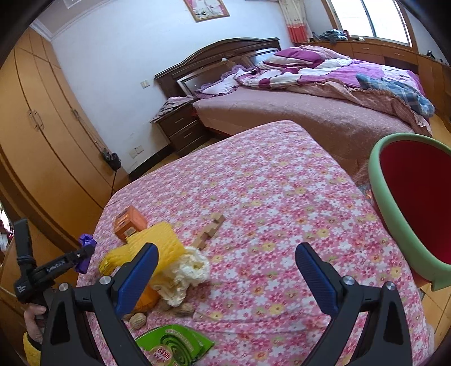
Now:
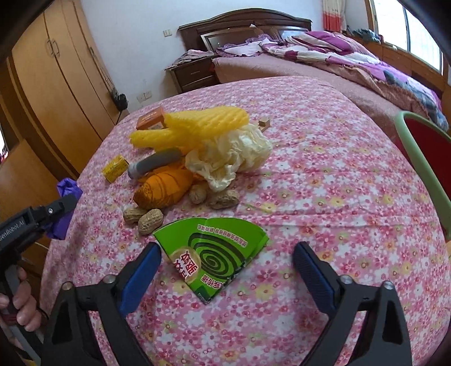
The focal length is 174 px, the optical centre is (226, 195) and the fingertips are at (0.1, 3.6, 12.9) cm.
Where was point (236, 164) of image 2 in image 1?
[183, 287]
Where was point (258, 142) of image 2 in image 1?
[197, 267]
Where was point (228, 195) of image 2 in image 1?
[183, 309]
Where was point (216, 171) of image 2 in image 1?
[172, 287]
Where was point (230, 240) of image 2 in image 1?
[185, 344]
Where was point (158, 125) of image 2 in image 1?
[131, 229]
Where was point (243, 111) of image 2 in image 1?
[177, 244]
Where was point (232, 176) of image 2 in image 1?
[183, 295]
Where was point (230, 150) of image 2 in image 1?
[175, 277]
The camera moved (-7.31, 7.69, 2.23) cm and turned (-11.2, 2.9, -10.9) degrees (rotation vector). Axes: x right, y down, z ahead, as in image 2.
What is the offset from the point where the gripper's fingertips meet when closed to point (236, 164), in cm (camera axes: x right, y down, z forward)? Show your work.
In image 1: (183, 287)
Lens distortion: too large to triangulate
Depth by eye: about 14.3 cm
Right of the camera = (x - centre x) * depth / focal length = (236 - 226) * 14.3 / 174 = 0.8 cm
Down from the camera = (y - centre y) * depth / focal length = (164 - 195) * 14.3 / 174 = -2.5 cm
Offset = (right, down, depth) - fingertips = (0.8, -2.5, 14.3) - (0.1, 3.6, 12.9) = (0.7, -6.1, 1.4) cm
Would the fingertips close on that exact spot? no
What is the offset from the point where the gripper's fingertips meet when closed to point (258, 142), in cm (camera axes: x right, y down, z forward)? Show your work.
In image 1: (197, 267)
Lens distortion: too large to triangulate
Depth by eye: about 14.1 cm
Right of the camera: about 2.8 cm
Down from the camera: about -4.5 cm
Offset = (right, down, depth) - fingertips = (2.8, -4.5, 14.1) - (0.1, 3.6, 12.9) = (2.7, -8.1, 1.2) cm
Would the fingertips close on that exact spot? no
